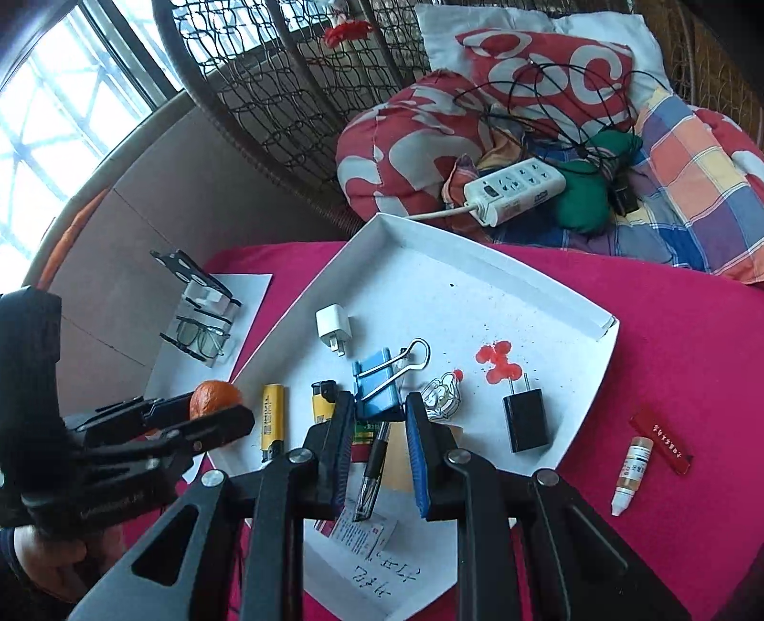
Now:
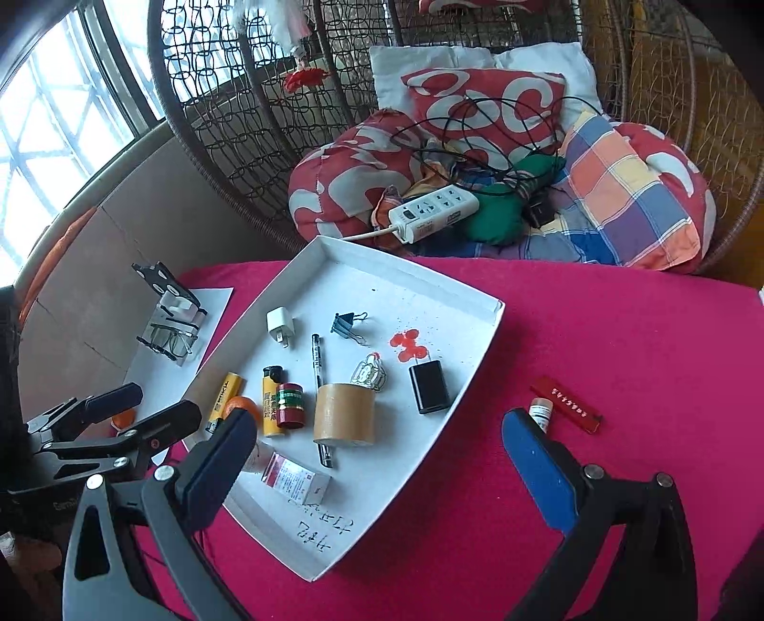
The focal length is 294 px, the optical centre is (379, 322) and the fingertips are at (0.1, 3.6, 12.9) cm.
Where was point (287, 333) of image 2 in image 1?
[343, 338]
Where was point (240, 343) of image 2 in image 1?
[284, 344]
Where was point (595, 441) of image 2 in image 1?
[683, 485]
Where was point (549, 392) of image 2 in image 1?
[651, 430]
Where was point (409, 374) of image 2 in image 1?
[503, 404]
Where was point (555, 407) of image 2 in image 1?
[654, 447]
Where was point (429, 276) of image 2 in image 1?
[525, 274]
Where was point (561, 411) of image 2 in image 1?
[660, 451]
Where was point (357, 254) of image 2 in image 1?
[429, 237]
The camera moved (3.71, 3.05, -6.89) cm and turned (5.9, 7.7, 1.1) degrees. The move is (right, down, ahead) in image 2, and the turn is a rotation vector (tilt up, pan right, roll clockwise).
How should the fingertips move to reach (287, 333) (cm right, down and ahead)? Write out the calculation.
Same point in image 1: (343, 338)
Lens distortion: small
With the camera's turn undone = (343, 338) rotated by (-5.9, -7.7, -1.1) degrees = (302, 371)
Disparity in y = 371 − 333 = 38 px
Pixels from centre = 371 − 322 = 49 px
Depth = (focal length × move down − pixels from centre × move ahead) ÷ disparity = (294 × 3.05 − 49 × (-6.89)) ÷ 38 = (896.7 − (-337.61)) ÷ 38 = 1234.31 ÷ 38 = 32.5 cm
Right of the camera ≈ -10.5 cm
Down from the camera ≈ 1.3 cm
Offset = (right, down, depth) − fingertips = (-10.5, 1.3, 32.5) − (0.1, 3.6, 12.9) = (-10.6, -2.3, 19.6) cm
Between the fingers? no
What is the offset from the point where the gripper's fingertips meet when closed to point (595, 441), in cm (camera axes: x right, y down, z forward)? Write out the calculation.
Same point in image 1: (683, 485)
Lens distortion: too large to triangulate
Estimated depth ≈ 19.6 cm
Right of the camera ≈ 19.6 cm
Down from the camera ≈ 10.8 cm
Offset = (right, down, depth) − fingertips = (19.6, 10.8, 19.6) − (0.1, 3.6, 12.9) = (19.5, 7.2, 6.7) cm
Between the fingers? no
